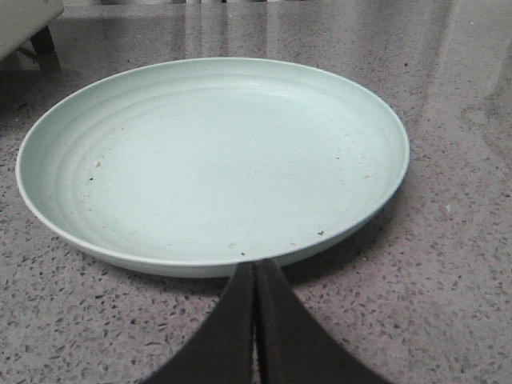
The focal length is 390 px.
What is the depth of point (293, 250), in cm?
14.5
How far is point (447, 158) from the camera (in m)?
0.240
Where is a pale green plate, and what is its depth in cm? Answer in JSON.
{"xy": [213, 159], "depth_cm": 23.4}
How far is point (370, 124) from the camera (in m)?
0.240
